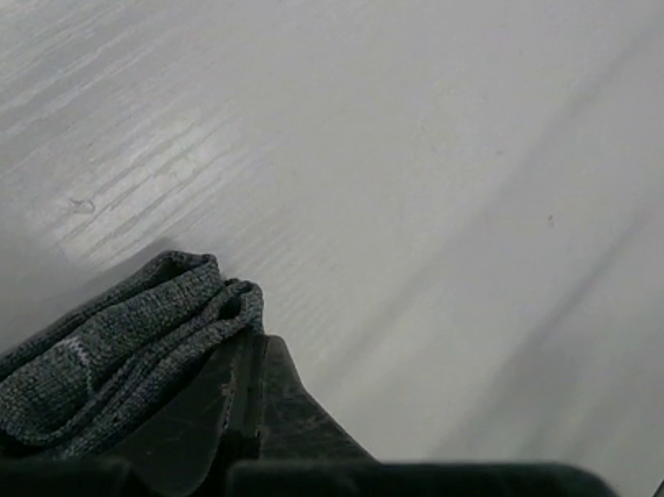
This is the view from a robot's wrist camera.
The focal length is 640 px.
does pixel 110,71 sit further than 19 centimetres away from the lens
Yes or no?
no
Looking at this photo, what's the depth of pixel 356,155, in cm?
It's 17.4 centimetres away.
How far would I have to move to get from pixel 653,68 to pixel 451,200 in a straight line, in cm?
Looks like 12.9 centimetres.
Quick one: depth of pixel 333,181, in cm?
Approximately 17.0 centimetres.
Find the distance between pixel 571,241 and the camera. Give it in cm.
The depth is 26.1 centimetres.
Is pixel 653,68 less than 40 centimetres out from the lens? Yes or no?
yes
